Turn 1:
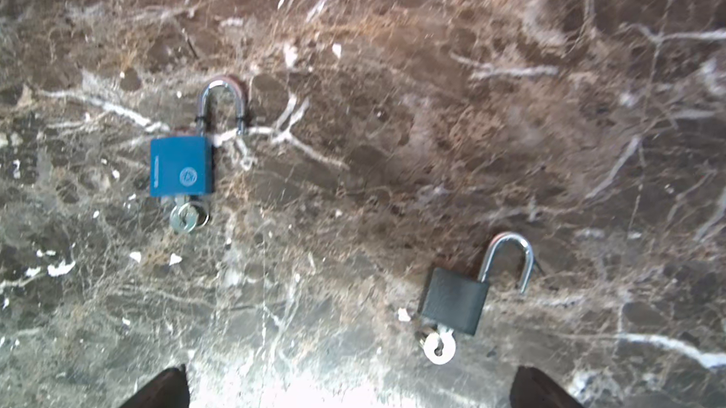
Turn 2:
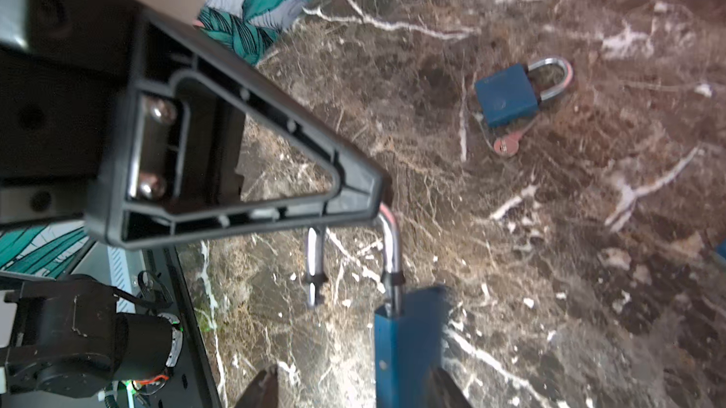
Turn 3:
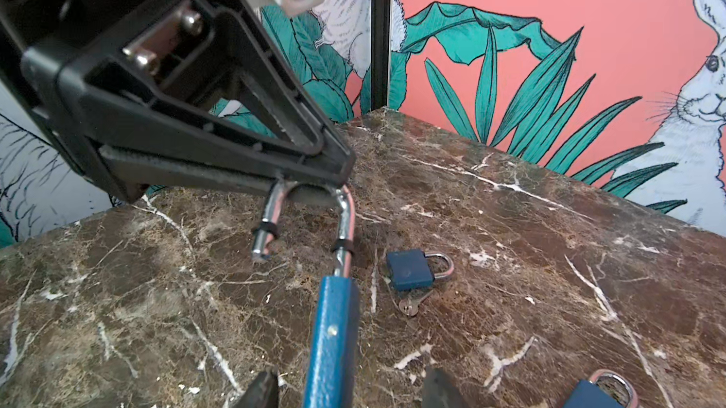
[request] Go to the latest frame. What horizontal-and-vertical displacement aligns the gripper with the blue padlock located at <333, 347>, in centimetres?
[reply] left by 0.3; up by 1.2
